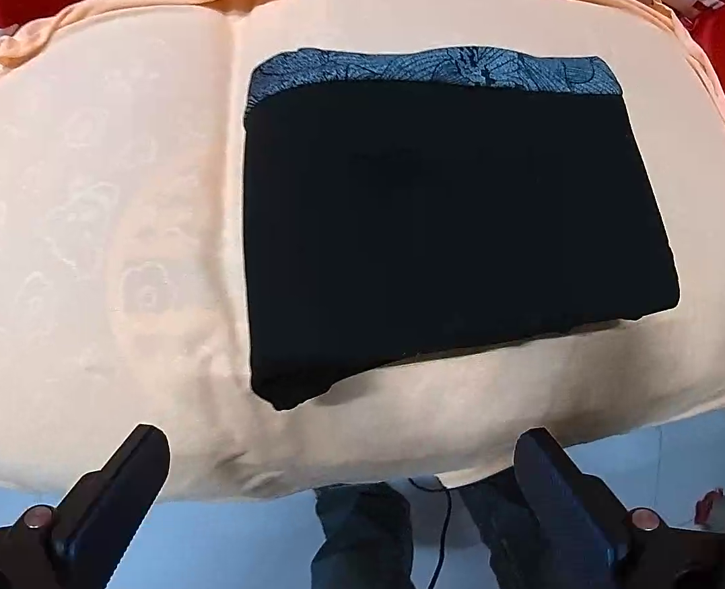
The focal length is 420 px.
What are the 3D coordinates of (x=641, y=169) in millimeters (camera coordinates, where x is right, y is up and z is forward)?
(199, 88, 236)

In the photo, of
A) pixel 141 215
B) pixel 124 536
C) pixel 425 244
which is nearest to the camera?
pixel 124 536

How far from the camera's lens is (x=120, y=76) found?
1.018 ft

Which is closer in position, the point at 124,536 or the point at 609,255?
the point at 124,536

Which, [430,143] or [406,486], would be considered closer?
[430,143]

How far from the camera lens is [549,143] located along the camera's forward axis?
0.768 ft

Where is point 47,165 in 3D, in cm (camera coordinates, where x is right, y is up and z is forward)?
(-28.2, 12.0, 28.2)

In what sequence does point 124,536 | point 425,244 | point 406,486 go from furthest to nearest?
point 406,486 → point 425,244 → point 124,536

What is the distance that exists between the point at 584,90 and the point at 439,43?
159mm

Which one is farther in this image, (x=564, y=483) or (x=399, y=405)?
(x=399, y=405)

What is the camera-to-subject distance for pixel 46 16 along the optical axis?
30.0 cm

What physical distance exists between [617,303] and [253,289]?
0.217 meters

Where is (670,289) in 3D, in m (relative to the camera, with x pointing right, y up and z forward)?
(0.208, 0.005, 0.223)

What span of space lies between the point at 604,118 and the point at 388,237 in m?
0.185

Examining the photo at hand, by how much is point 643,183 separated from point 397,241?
18.5 centimetres

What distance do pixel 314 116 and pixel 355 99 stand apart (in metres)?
0.027

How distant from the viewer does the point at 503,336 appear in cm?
22.6

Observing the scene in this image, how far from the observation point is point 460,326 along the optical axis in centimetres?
21.9

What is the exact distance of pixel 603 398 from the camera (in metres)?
0.302

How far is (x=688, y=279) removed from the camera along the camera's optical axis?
309 mm

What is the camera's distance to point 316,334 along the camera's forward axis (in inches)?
8.39

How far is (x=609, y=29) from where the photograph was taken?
362 mm

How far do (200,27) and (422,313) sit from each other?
36.9 cm
